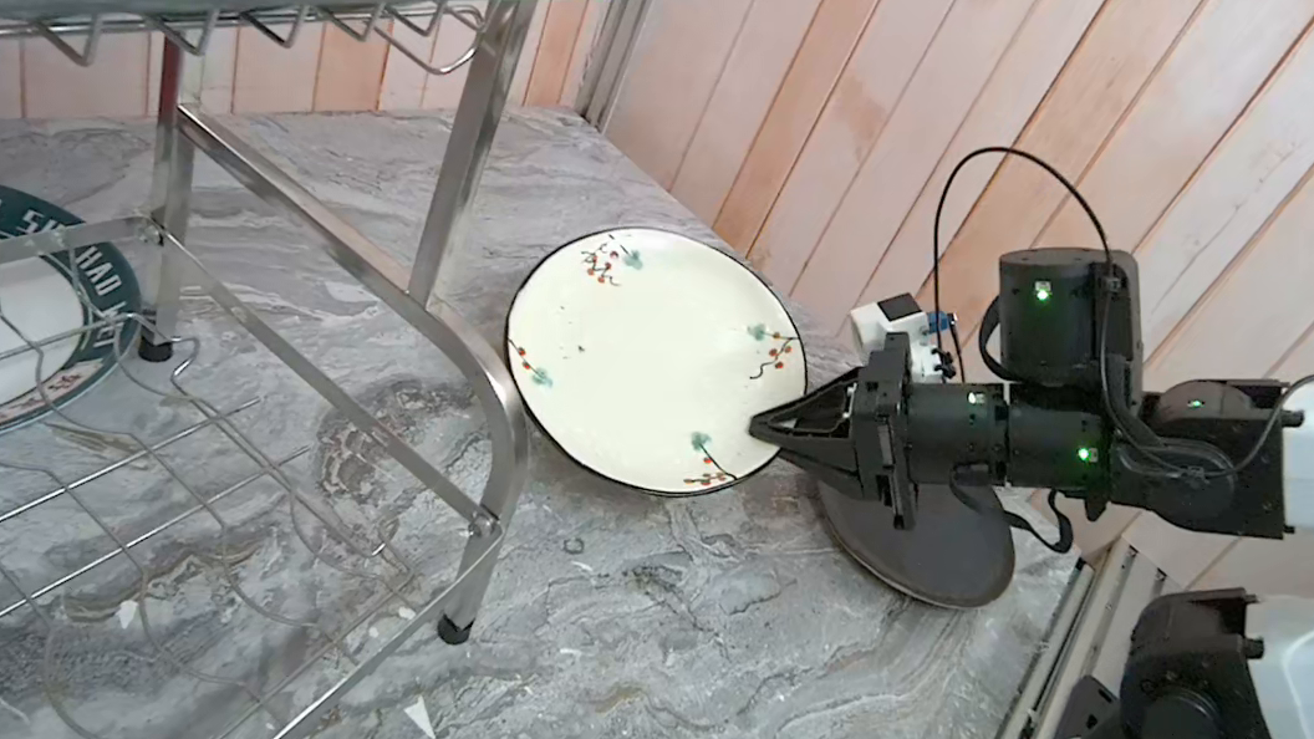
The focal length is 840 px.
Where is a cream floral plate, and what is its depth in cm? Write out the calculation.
Location: (647, 335)
Edges: (517, 295), (761, 410)
Apparent span = sqrt((761 - 517)^2 + (410 - 295)^2) = 270 px
Physical span: about 17.3 cm
Distance = focal length * physical span / apparent span = 840 * 17.3 / 270 = 53.8 cm
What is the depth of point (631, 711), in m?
0.433
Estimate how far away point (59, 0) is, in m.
0.099
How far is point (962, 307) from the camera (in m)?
0.845
